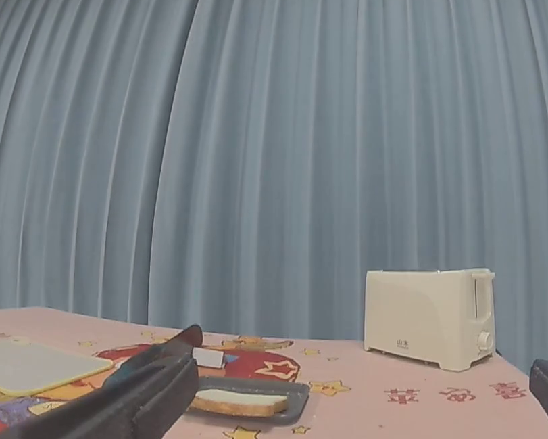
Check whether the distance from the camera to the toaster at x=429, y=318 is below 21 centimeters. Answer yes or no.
No.
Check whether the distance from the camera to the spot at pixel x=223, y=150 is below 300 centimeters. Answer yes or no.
Yes.
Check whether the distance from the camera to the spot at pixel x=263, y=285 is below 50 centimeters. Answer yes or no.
No.
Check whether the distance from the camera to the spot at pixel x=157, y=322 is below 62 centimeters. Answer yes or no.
No.
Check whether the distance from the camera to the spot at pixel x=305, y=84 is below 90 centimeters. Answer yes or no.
No.
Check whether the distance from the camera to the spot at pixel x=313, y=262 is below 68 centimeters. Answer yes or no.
No.
